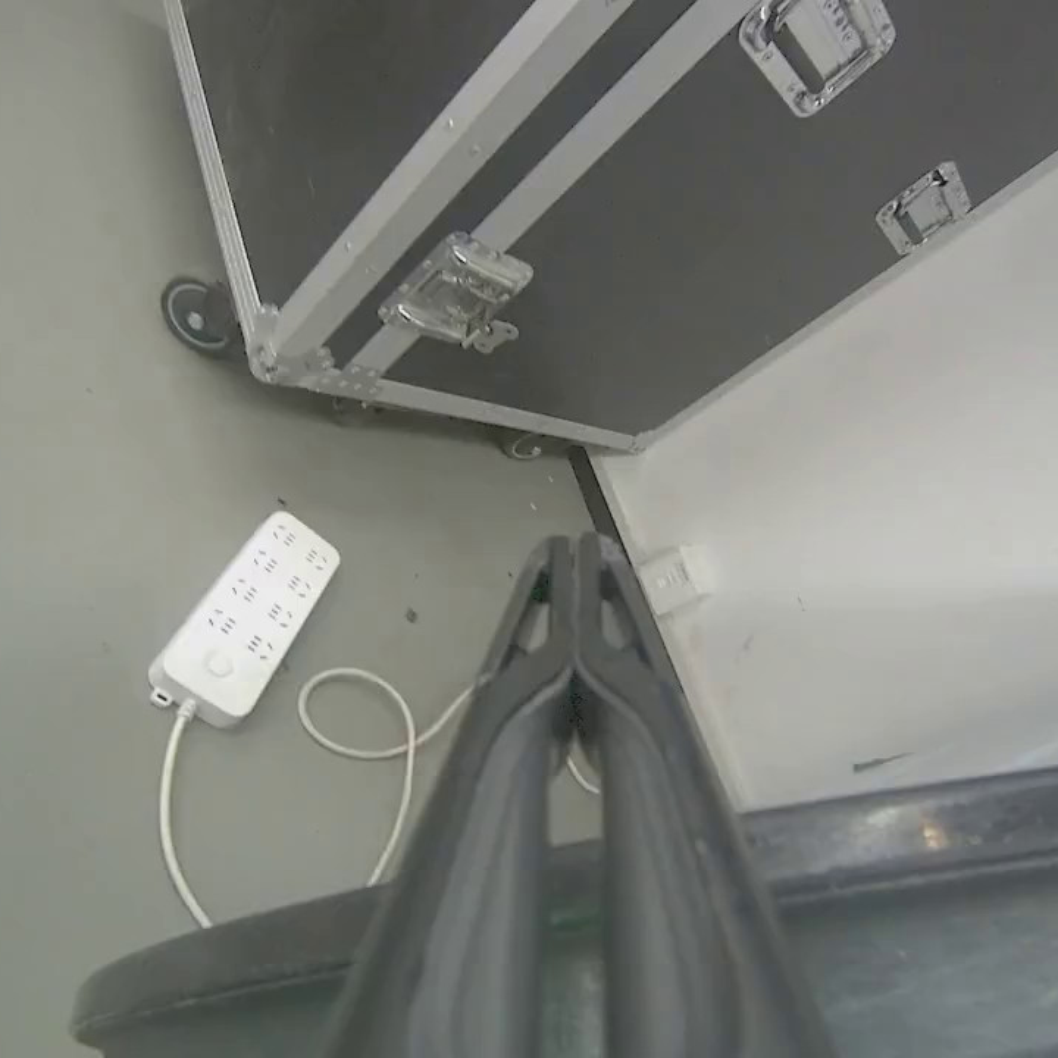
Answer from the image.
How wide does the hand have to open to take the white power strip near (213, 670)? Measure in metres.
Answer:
0.099 m.
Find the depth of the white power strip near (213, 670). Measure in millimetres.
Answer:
686 mm.
